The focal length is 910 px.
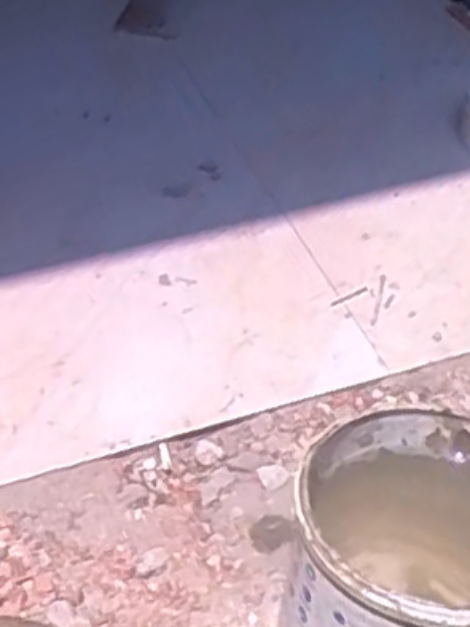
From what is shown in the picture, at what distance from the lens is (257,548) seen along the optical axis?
30.66 inches

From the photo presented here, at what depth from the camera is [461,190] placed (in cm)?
110.5

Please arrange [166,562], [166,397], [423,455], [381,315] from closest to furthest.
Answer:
[423,455]
[166,562]
[166,397]
[381,315]

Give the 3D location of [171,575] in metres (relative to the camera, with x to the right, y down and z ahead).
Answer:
(-0.054, 0.223, 0.762)

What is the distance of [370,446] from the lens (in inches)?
26.13

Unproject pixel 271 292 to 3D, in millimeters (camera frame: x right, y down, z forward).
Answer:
(39, -22, 972)

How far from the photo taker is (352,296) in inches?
38.62

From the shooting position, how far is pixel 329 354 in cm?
93.3

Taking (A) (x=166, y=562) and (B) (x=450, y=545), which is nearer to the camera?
(B) (x=450, y=545)

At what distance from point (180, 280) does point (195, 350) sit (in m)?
0.110

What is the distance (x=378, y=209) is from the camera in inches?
42.17

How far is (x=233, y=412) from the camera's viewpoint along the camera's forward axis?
881mm

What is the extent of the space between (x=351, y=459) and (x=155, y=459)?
0.245 meters

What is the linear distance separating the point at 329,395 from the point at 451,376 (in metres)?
0.128

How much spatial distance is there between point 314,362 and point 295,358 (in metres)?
0.020

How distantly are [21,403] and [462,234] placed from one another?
0.528 meters

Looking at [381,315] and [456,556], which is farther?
[381,315]

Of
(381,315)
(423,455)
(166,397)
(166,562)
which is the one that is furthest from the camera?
(381,315)

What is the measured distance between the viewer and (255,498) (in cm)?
82.3

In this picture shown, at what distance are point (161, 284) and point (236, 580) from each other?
0.352 meters

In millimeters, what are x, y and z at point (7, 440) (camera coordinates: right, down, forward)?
(-213, 118, 847)

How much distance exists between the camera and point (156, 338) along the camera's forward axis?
0.912m

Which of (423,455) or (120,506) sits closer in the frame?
(423,455)
